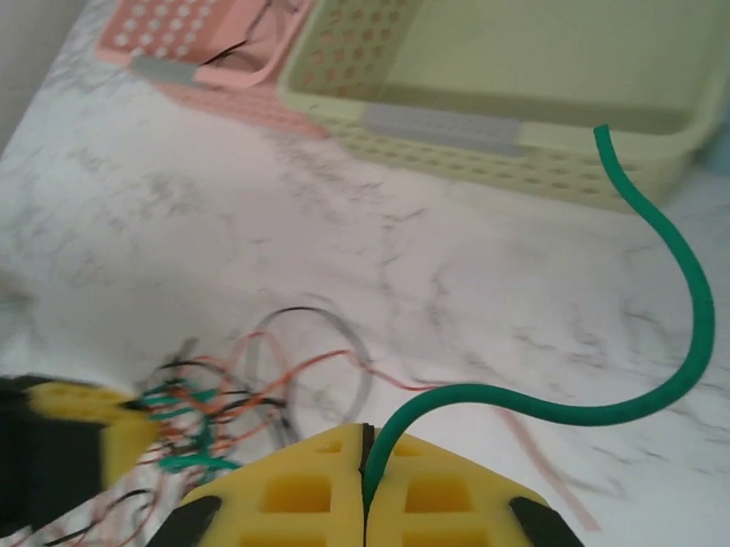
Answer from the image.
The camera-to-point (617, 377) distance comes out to 21.7 centimetres.
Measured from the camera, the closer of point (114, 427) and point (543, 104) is point (114, 427).
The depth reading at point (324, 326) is 29.2 centimetres.
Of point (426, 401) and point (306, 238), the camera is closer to point (426, 401).
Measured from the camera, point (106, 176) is 44.7 centimetres away.
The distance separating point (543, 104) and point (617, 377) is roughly 16.5 centimetres.
